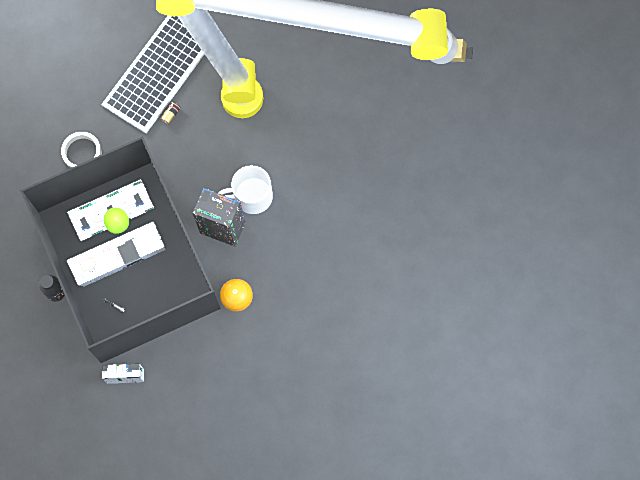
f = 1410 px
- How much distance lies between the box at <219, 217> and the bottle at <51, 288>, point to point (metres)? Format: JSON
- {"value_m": 0.42}
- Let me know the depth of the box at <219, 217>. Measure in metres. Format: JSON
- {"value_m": 3.13}
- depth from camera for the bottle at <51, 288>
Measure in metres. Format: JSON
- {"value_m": 3.18}
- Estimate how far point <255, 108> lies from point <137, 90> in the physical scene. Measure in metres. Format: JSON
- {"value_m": 0.29}
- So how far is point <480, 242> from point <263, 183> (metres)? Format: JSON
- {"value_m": 0.53}
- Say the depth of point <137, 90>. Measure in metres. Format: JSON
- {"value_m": 3.38}
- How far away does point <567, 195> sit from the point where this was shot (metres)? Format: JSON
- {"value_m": 3.31}
